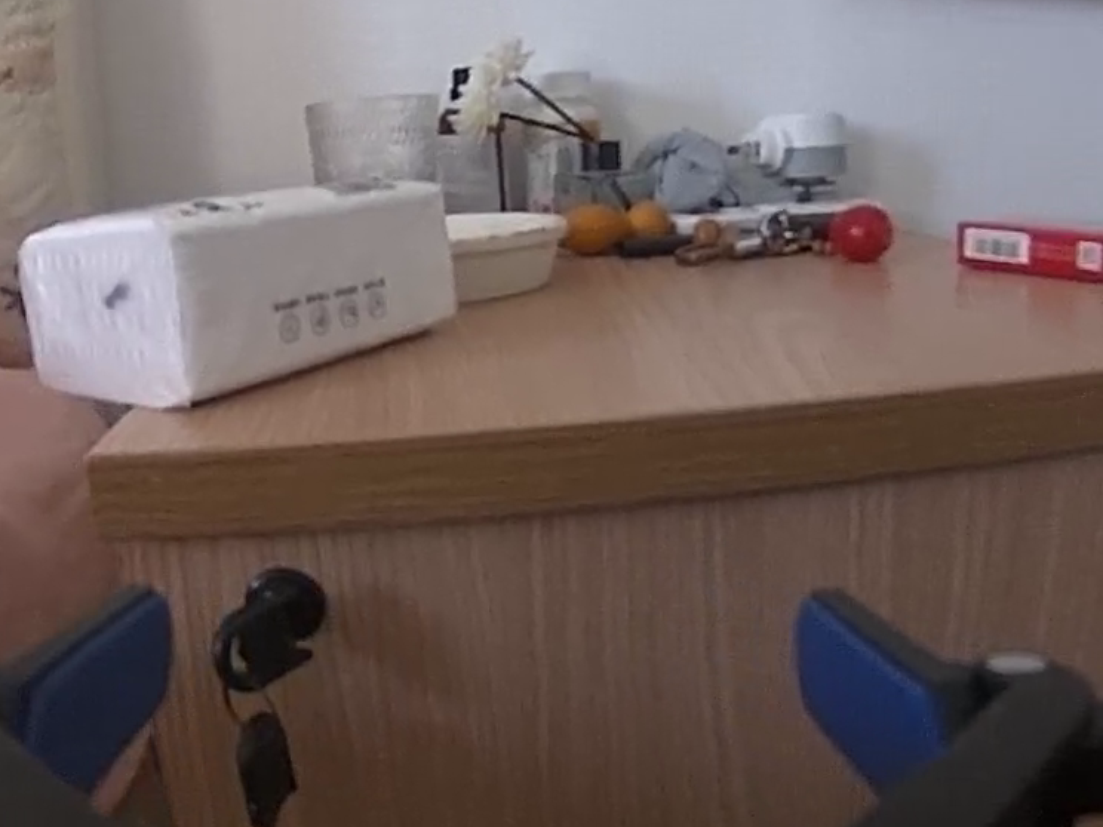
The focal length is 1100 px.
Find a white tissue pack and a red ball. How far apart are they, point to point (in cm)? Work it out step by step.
White tissue pack: pixel (194, 301), depth ~ 31.8 cm
Red ball: pixel (862, 234), depth ~ 52.4 cm
Gap in the image plane ~ 27.5 cm
Depth gap = 52.4 - 31.8 = 20.6 cm
Total distance = sqrt(gap in the image plane**2 + depth gap**2) = sqrt(27.5**2 + 20.6**2) = 34.4 cm
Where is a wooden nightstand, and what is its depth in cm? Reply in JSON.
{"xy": [565, 515], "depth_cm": 30.1}
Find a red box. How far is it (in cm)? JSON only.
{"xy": [1093, 254], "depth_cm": 43.3}
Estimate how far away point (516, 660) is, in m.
0.310
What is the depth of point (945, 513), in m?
0.309
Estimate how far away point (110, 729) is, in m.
0.119
